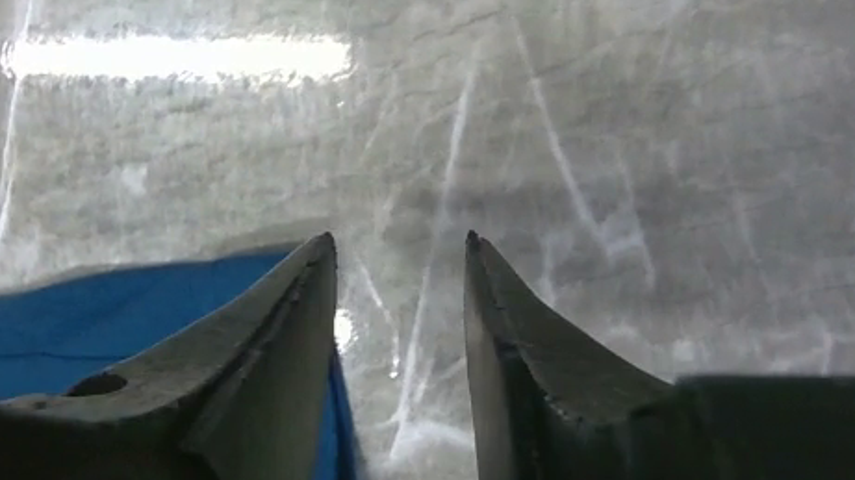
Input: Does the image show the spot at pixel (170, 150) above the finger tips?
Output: Yes.
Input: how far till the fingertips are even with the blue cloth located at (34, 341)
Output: 0.8 centimeters.
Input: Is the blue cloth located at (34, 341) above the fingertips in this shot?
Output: No.
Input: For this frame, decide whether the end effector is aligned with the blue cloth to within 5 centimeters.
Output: No.
